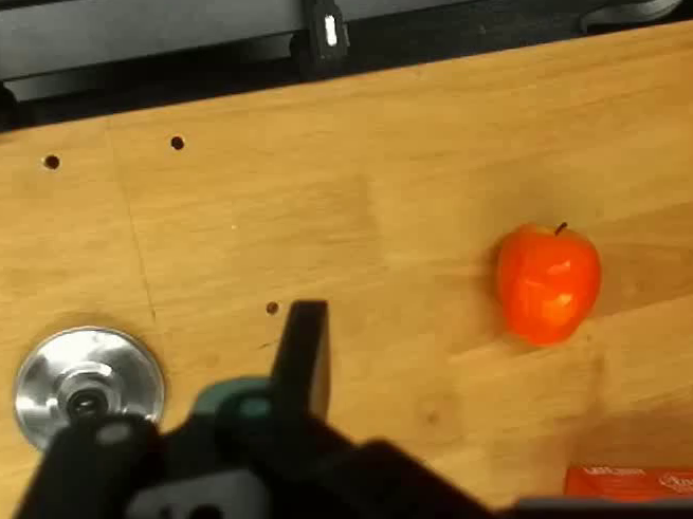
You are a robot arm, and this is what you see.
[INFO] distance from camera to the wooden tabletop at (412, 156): 22 in
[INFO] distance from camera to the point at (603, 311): 24 in
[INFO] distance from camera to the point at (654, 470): 24 in
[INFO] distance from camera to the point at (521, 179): 23 in
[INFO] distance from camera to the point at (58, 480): 4 in
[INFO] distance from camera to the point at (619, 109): 23 in
